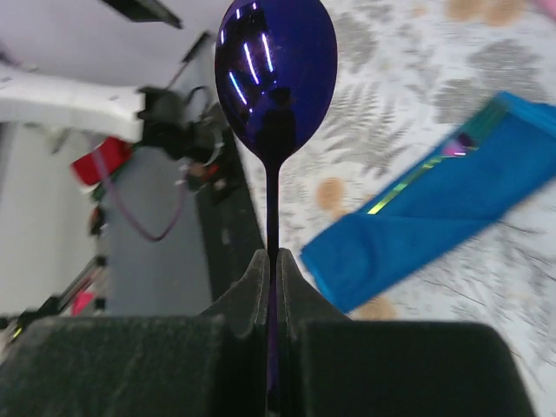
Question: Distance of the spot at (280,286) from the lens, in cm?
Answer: About 9.9 centimeters.

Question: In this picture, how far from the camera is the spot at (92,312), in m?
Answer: 0.778 meters.

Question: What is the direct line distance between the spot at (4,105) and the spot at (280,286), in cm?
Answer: It comes to 48.6 centimeters.

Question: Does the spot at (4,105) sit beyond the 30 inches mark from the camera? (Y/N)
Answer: N

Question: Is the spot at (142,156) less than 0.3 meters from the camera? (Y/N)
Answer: N

